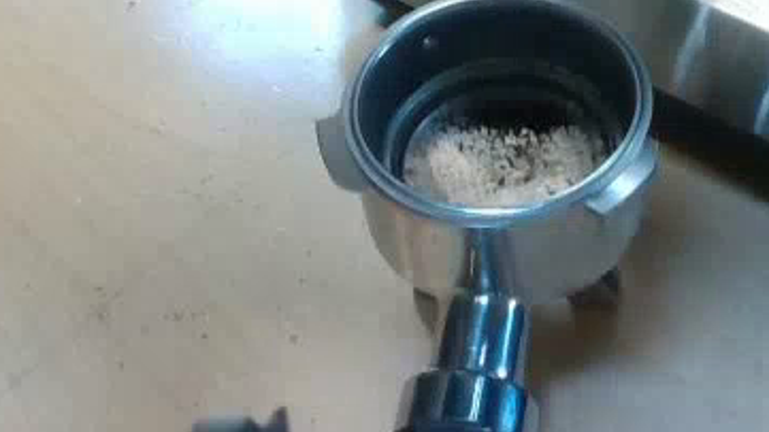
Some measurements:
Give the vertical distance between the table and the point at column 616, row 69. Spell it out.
Six centimetres.
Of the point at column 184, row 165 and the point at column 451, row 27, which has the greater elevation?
The point at column 451, row 27.
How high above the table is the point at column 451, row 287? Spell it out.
Four centimetres.
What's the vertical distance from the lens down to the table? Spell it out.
Twenty-three centimetres.
